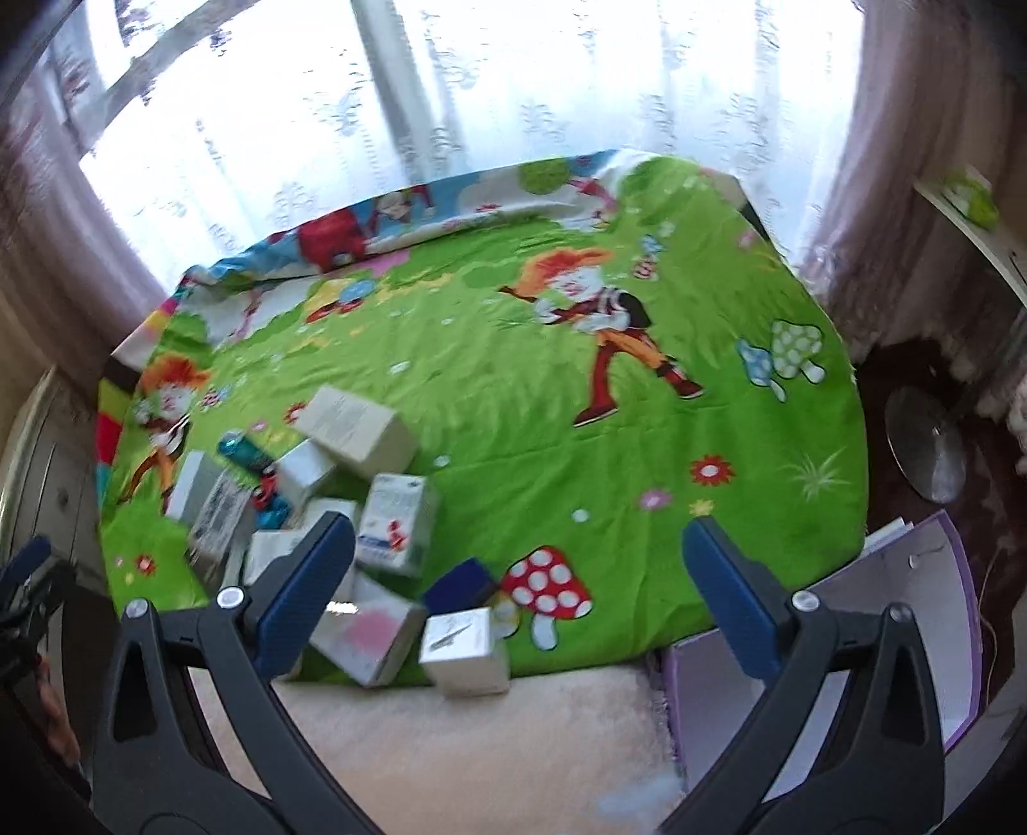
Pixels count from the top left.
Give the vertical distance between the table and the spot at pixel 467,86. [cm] Approx. 19.9 cm.
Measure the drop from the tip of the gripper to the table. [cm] Approx. 14.9 cm.
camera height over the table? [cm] Approx. 27.4 cm.
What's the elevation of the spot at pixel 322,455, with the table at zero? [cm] Approx. 4.1 cm.
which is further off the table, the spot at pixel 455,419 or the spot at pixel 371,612 The spot at pixel 371,612.
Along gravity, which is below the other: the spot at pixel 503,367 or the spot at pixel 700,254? The spot at pixel 503,367.
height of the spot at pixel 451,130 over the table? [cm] Approx. 13.4 cm.
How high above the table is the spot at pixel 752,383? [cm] Approx. 1.7 cm.
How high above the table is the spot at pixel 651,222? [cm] Approx. 4.7 cm.
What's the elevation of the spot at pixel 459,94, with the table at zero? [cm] Approx. 18.8 cm.
